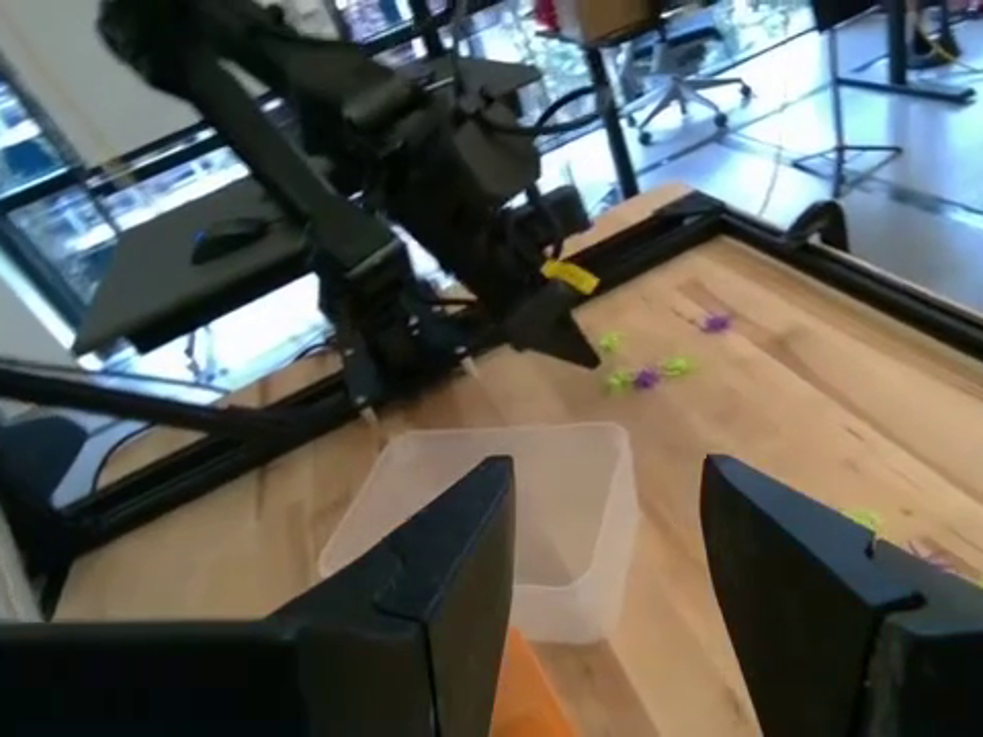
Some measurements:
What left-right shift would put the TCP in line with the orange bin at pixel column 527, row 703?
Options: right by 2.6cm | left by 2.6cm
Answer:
left by 2.6cm
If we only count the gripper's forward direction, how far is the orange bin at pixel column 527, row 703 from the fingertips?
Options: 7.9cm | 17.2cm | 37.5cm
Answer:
17.2cm
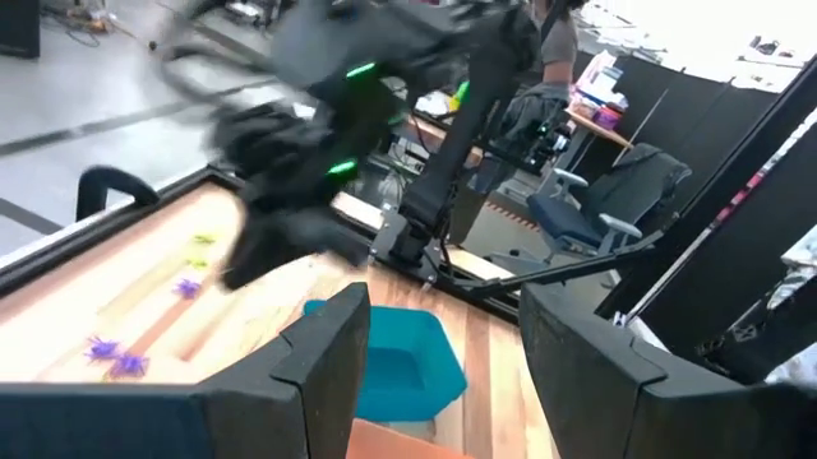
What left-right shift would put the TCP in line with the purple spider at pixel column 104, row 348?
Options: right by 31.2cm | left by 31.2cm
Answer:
left by 31.2cm
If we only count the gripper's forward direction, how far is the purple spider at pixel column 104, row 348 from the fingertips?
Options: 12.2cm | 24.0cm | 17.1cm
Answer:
24.0cm
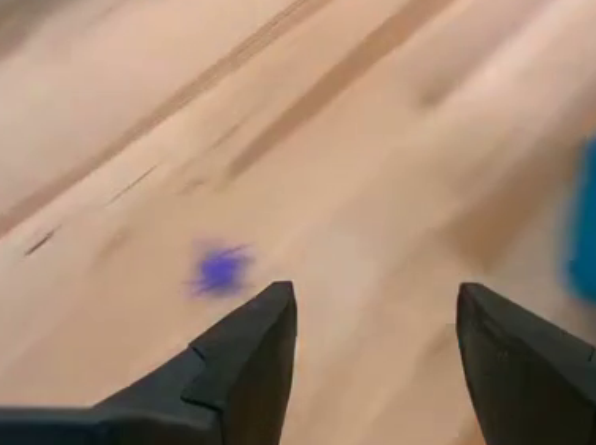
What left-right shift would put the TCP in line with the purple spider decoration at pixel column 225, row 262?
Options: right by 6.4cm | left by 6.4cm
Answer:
left by 6.4cm
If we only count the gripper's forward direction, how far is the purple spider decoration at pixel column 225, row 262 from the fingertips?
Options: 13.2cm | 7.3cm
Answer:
13.2cm
